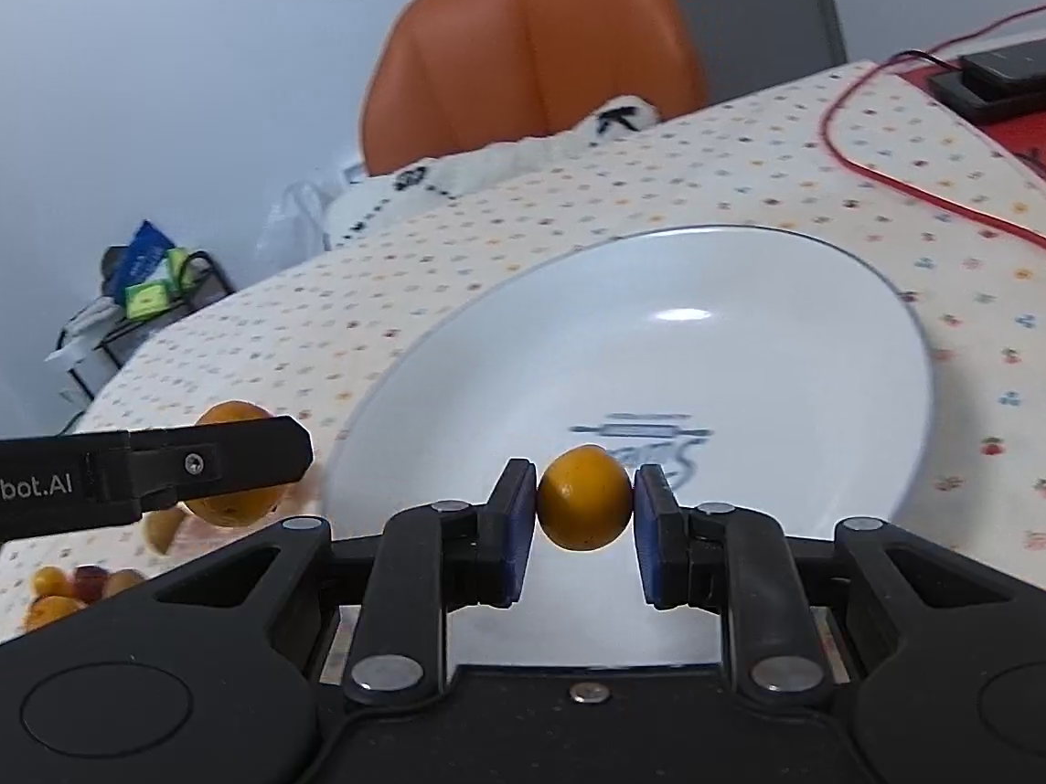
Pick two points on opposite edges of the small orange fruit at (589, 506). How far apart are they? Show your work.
True size ≈ 1.9 cm
Opposite edges: (549, 466), (618, 534)
Apparent size = √((618 − 549)² + (534 − 466)²) = 97 px
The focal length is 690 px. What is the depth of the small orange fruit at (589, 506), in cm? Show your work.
Distance = focal length × true size ÷ apparent size = 690 × 1.9 ÷ 97 = 13.5 cm
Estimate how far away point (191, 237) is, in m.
1.77
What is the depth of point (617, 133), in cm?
68.6
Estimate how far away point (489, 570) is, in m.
0.10
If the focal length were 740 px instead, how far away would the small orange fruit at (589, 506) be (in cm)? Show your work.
Distance = focal length × true size ÷ apparent size = 740 × 1.9 ÷ 97 = 14.5 cm
